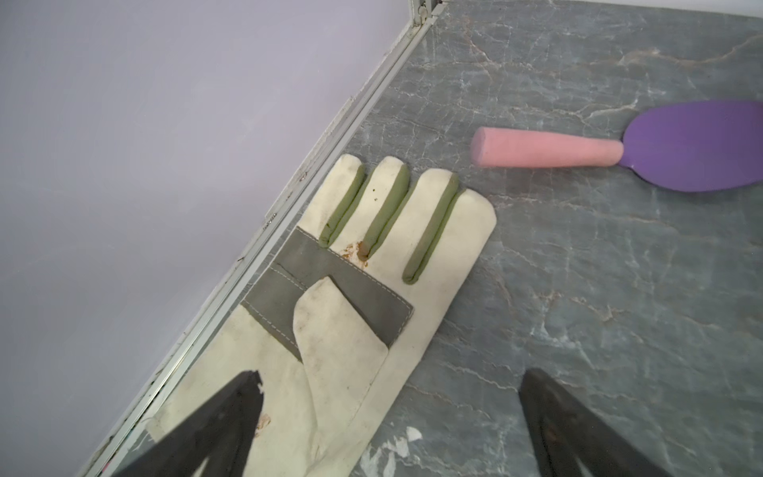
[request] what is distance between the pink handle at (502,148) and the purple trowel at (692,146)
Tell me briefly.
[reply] It comes to 13.1cm.
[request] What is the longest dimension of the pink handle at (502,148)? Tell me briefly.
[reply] Around 10.6cm long.
